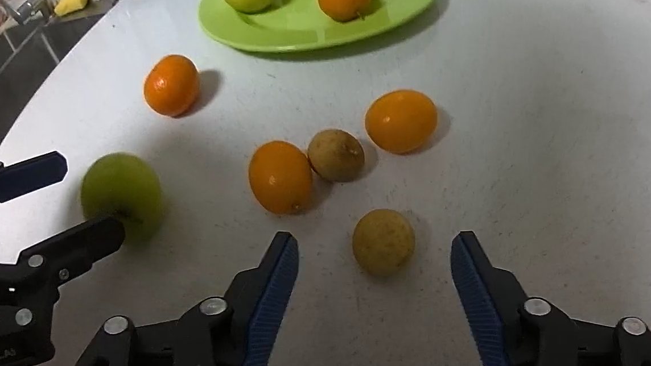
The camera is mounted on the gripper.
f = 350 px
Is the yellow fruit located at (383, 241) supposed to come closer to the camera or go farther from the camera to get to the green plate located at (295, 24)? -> farther
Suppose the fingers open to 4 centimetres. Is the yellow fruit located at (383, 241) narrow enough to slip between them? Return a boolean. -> true
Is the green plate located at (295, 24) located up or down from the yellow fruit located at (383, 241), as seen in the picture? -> up
